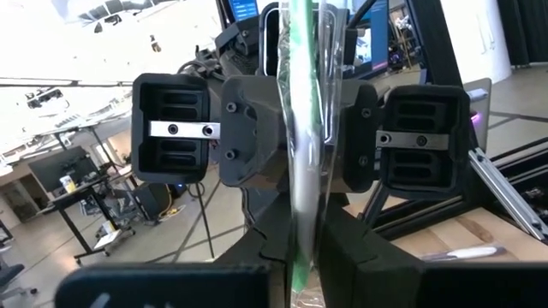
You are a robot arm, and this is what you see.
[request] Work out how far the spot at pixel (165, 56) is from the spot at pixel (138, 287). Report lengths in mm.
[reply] 4556
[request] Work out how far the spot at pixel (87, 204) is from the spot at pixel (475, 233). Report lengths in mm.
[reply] 4970
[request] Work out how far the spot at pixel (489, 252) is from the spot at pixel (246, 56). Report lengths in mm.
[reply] 422
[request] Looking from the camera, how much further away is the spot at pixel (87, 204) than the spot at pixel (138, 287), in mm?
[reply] 4157
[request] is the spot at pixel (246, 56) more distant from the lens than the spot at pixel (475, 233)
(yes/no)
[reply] no
